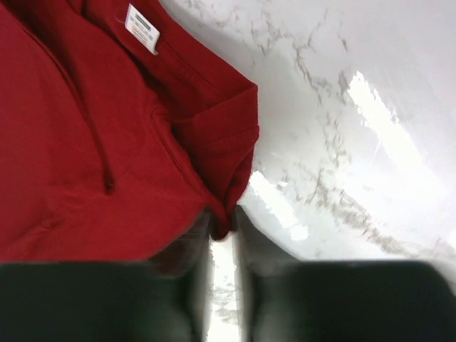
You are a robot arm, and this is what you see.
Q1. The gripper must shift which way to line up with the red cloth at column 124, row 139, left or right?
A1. left

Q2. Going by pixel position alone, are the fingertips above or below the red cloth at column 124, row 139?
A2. Below.

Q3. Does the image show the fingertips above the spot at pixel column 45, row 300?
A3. Yep.

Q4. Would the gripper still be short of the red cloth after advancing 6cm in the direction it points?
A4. Yep.

